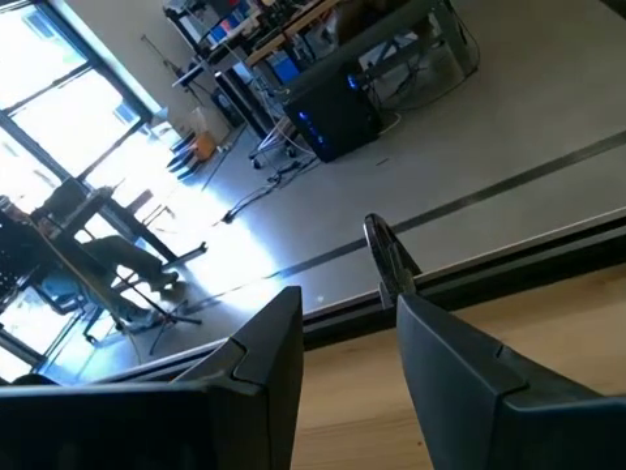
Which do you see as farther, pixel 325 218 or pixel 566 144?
pixel 325 218

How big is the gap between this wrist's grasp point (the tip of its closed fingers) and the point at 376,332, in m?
0.202

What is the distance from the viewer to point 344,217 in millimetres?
2364

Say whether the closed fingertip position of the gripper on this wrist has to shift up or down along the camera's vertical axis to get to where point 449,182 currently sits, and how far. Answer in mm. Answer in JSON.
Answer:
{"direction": "up", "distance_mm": 269}

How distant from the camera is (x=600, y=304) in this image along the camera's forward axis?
21.8 centimetres

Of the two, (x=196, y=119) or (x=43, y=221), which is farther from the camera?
(x=196, y=119)

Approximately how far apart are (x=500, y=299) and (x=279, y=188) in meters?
3.118

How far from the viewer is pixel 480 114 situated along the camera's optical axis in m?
2.272

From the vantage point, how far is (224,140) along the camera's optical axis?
6.025 metres

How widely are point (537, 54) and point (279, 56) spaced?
1.702m

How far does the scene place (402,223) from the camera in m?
1.976

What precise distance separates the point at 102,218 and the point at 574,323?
3.780 m

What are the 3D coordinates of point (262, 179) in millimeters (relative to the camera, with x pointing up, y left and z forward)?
(489, 441, 3750)

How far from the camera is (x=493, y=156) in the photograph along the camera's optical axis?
1.922m

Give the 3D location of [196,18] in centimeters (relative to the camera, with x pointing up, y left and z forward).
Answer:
(174.5, 94.3, 341.8)

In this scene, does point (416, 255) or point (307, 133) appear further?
point (307, 133)

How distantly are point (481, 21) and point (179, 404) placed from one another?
3.908m

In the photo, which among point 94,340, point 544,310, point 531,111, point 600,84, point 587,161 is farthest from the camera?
point 94,340

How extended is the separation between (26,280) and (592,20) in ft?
11.371

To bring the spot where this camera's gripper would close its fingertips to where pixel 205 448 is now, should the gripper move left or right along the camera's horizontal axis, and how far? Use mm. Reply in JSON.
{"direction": "left", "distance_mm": 22}

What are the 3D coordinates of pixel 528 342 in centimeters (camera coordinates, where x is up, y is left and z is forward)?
(-5.9, -11.8, 22.8)

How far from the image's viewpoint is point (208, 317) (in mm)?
2517

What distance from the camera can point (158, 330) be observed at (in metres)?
2.793

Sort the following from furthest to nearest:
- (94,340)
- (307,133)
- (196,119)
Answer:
(196,119)
(94,340)
(307,133)

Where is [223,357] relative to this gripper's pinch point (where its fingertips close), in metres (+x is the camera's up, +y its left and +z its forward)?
(-0.001, 0.027, -0.040)

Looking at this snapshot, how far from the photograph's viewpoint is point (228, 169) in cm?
472.5

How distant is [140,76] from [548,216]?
5.472 metres
